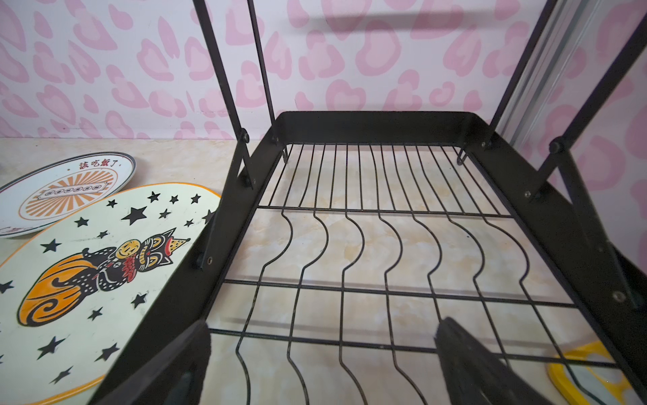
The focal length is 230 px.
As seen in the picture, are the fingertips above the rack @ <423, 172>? No.
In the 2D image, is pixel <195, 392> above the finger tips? No.
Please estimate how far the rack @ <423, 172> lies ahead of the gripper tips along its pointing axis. 23.4 centimetres.
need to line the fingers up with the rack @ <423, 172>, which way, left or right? Right.
